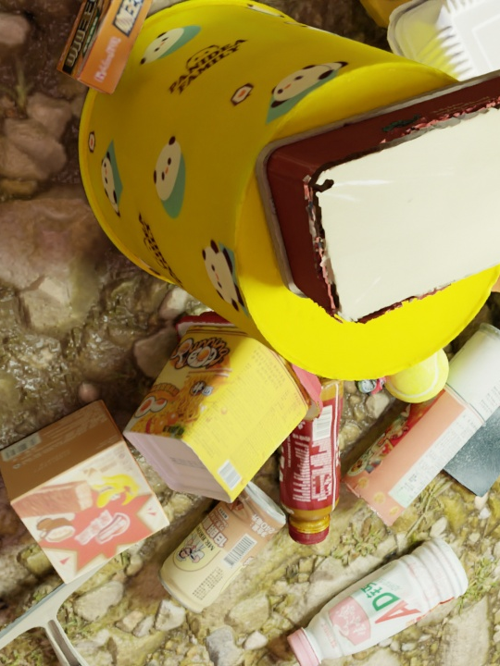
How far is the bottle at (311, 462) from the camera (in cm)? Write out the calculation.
Edges: (322, 381), (317, 543)
True span ≈ 15.2 cm
Span in the image = sqrt((322 - 317)^2 + (543 - 381)^2) = 162 px
Focal length ≈ 850 px
Distance from the camera = focal length * true span / span in the image = 850 * 15.2 / 162 = 79.8 cm
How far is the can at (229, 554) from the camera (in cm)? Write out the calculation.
Edges: (268, 496), (173, 598)
True span ≈ 12.8 cm
Span in the image = sqrt((268 - 173)^2 + (598 - 496)^2) = 139 px
Distance from the camera = focal length * true span / span in the image = 850 * 12.8 / 139 = 78.3 cm
